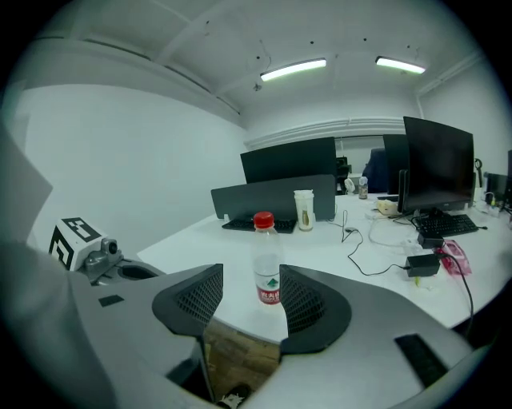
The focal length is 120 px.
Side to side, the width of the bottle at <267, 249> is about 5 centimeters.
The bottle at <267, 249> sits 18 centimeters from the camera.
